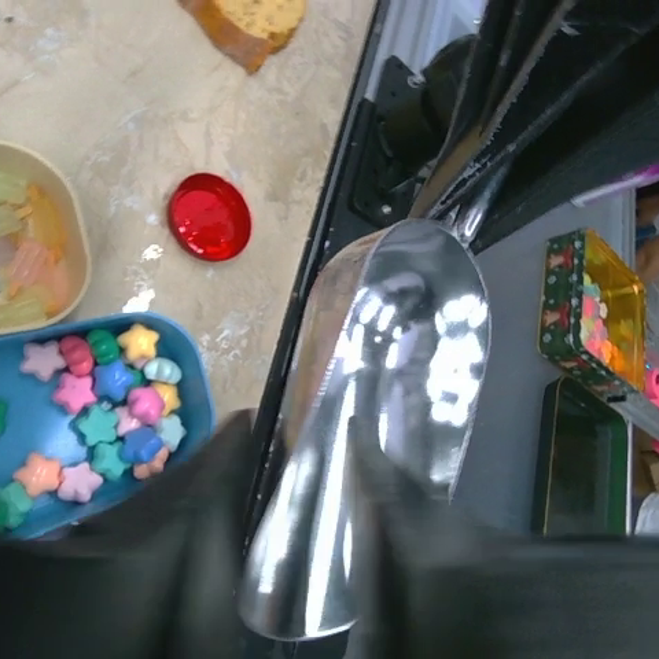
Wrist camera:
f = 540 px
Is the end effector offset to the right relative to the pink star candy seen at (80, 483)?
(a) Yes (b) No
Answer: (a)
For a robot that picked up the pink star candy, which way would it carry it to reach the bread slice, left or right in the frame?
(a) left (b) right
Answer: (b)
Horizontal direction for moving the red disc to the pink star candy? (left/right)
(a) right (b) left
Answer: (b)
is the bread slice down or up from the red disc in the frame
(a) down (b) up
Answer: (b)
in the photo, does the pink star candy have to go down or up to get to the bread slice?
(a) up (b) down
Answer: (a)
